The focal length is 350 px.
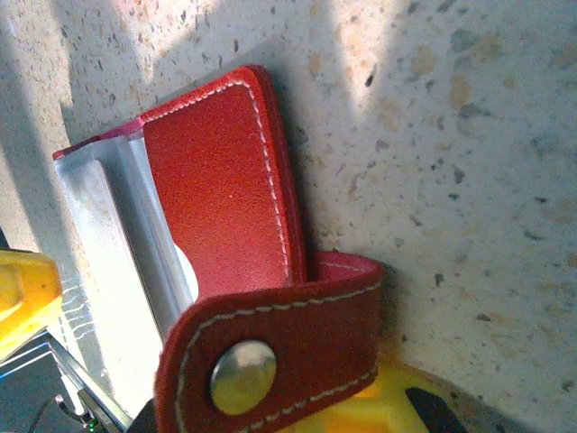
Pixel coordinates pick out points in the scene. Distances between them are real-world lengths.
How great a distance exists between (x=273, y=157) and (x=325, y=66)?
1.9 cm

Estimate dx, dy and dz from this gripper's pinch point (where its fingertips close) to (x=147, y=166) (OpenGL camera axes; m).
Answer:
(-0.047, 0.052, -0.019)

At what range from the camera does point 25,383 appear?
599mm

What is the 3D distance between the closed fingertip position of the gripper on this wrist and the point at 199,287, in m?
0.04

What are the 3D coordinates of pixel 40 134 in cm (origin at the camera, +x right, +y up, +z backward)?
(-14.8, 5.1, -20.7)

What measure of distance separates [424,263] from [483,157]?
2.1 cm

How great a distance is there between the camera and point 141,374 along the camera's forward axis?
22.8 cm

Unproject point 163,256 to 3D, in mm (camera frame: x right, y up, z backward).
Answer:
(-44, -13, -123)

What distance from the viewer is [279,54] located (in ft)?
0.23

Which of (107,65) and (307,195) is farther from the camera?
(107,65)

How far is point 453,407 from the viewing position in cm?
6.8

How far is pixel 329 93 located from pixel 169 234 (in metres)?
0.08

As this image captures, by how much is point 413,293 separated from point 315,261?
0.070 feet

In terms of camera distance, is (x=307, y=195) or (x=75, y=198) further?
(x=75, y=198)

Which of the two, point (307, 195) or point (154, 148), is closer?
point (307, 195)

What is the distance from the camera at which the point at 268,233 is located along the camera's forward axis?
0.08 metres

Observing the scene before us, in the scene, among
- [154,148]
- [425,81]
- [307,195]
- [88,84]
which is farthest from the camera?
[88,84]

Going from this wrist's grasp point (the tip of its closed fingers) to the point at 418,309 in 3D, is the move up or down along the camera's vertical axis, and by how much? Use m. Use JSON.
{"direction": "up", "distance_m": 0.018}

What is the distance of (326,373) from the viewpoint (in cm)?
5.9

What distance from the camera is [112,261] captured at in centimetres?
14.2

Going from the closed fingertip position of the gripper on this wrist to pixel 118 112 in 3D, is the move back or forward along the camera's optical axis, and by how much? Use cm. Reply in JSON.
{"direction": "forward", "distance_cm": 3.3}

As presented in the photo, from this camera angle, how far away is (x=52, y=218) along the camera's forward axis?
26.0 cm

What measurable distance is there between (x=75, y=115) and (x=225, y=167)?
117 millimetres

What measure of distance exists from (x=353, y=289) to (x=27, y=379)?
0.76 meters

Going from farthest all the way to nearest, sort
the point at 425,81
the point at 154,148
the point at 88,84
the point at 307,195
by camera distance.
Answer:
the point at 88,84 > the point at 154,148 > the point at 307,195 > the point at 425,81

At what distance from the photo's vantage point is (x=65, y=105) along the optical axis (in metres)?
0.16

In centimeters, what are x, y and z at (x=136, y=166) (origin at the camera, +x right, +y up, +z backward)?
(-5.1, 1.8, -11.7)
